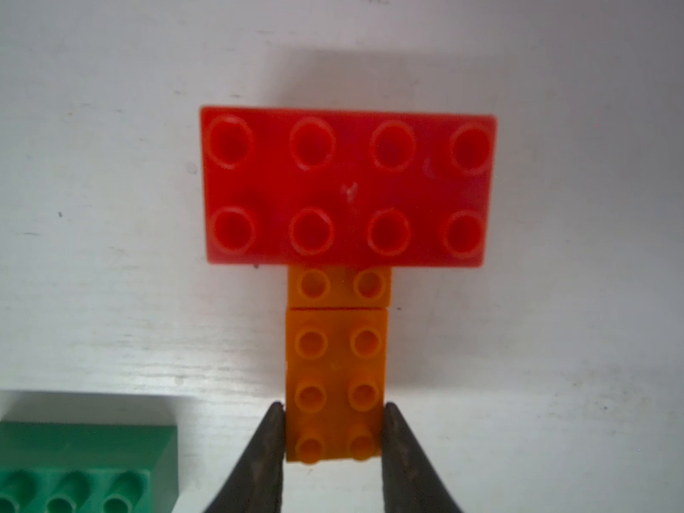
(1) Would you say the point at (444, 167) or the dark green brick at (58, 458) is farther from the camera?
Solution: The farther one is the dark green brick at (58, 458).
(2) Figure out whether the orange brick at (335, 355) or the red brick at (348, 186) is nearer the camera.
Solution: That would be the red brick.
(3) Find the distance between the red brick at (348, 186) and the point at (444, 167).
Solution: Somewhere around 2.1 cm.
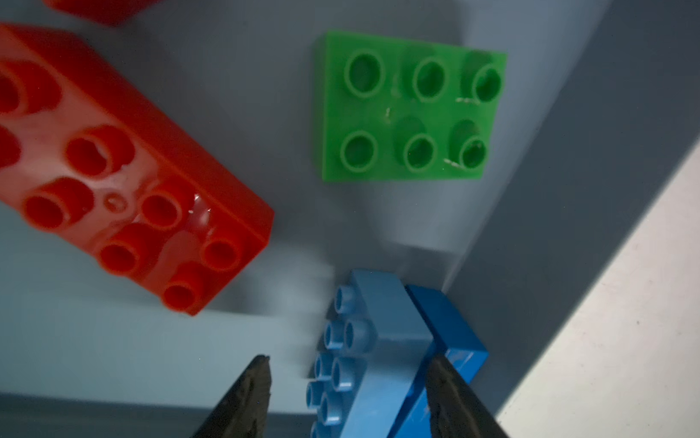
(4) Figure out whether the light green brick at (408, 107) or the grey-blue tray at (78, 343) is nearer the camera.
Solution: That would be the light green brick.
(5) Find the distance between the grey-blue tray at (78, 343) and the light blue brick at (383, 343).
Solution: Somewhere around 10.8 cm.
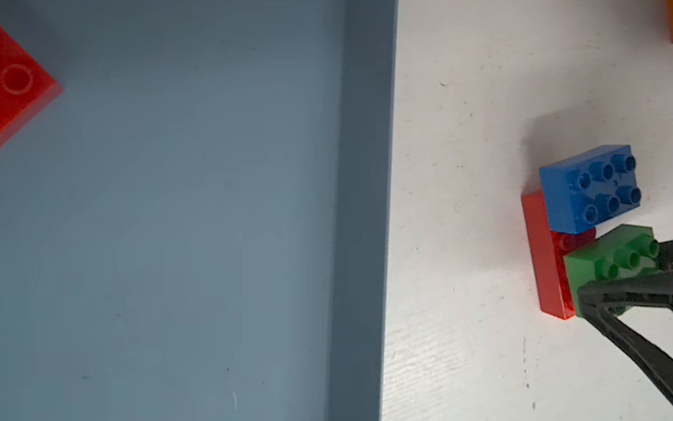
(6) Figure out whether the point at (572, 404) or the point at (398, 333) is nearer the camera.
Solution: That would be the point at (398, 333).
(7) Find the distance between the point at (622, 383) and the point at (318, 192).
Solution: Somewhere around 22.9 cm.
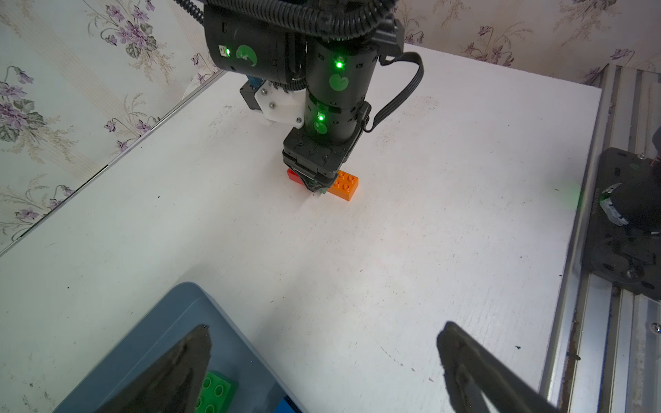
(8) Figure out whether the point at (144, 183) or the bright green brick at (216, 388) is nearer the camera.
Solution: That would be the bright green brick at (216, 388).
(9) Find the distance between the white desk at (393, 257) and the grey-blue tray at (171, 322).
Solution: Somewhere around 29.4 cm.
